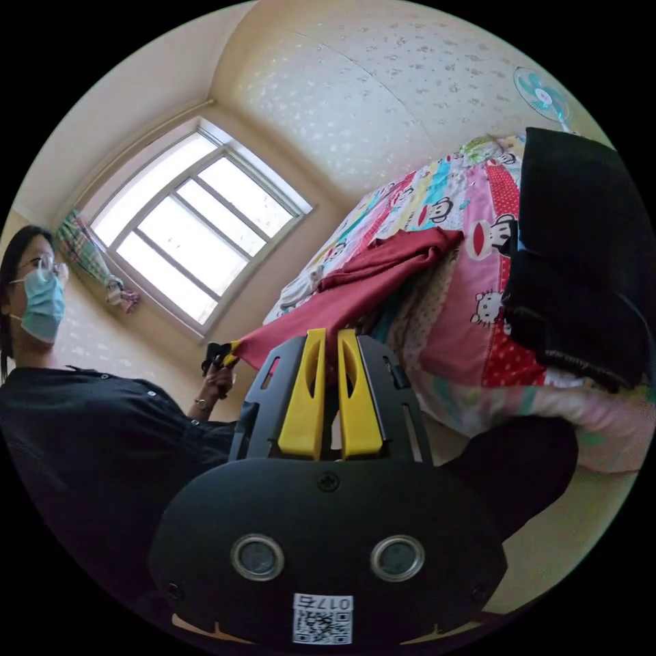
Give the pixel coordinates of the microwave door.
not in this picture
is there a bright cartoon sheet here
yes
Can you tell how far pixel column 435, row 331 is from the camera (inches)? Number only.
13.8
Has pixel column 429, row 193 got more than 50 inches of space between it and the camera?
no
